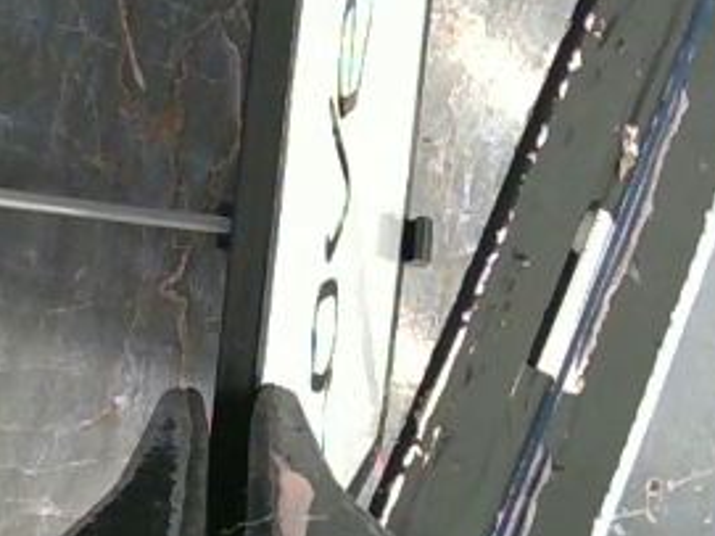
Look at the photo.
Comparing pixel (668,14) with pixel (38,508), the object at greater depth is pixel (668,14).
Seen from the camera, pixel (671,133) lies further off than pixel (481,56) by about 7.8 centimeters.
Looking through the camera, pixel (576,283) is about 45.2 centimeters away.
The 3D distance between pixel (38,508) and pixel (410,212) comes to 15.8 centimeters.
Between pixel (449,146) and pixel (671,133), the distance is 12.9 centimeters.
